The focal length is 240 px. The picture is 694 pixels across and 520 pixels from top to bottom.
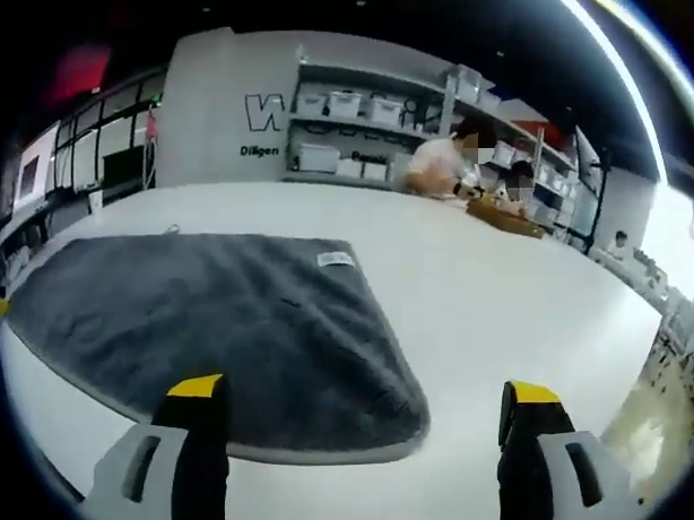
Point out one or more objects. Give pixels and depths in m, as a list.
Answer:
- small white label (335, 259): 0.330 m

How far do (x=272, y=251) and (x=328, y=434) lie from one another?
0.880ft

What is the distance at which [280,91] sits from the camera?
2191 millimetres

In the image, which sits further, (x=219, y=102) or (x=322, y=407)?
(x=219, y=102)

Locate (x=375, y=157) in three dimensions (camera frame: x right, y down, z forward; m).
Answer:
(0.337, -1.246, 2.713)

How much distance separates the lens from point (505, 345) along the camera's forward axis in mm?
200

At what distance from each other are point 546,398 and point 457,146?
1.434m

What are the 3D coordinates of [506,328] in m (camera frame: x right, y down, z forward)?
(0.187, 0.078, 0.228)

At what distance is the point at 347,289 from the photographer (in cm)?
26.3

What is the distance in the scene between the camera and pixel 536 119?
2681mm

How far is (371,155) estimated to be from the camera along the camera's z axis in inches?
106.08

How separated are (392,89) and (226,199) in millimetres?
2549

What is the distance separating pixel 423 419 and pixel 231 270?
0.258m

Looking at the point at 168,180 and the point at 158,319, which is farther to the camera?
the point at 168,180

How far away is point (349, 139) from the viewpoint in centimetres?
257.5

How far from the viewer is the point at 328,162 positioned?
7.519 ft

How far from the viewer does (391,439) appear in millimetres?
111

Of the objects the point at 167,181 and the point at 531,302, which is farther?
the point at 167,181
